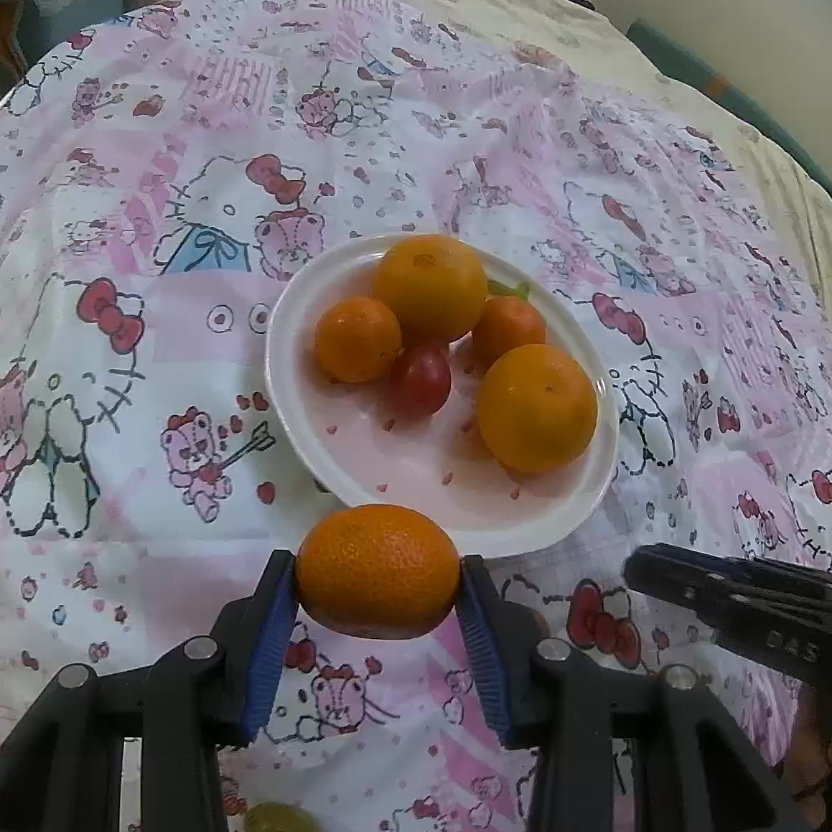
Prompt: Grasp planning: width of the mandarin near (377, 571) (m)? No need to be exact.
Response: I'd estimate 0.04 m.

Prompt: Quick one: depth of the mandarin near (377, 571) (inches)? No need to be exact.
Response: That's 4 in.

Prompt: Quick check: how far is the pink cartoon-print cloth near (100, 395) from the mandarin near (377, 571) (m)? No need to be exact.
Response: roughly 0.15 m

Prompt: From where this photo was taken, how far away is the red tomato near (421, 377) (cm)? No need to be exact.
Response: Roughly 21 cm from the viewpoint.

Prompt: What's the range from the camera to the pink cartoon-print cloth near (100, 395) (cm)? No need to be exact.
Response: The camera is 17 cm from the pink cartoon-print cloth near (100, 395).

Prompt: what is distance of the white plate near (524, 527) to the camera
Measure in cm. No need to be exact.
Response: Looks like 20 cm.

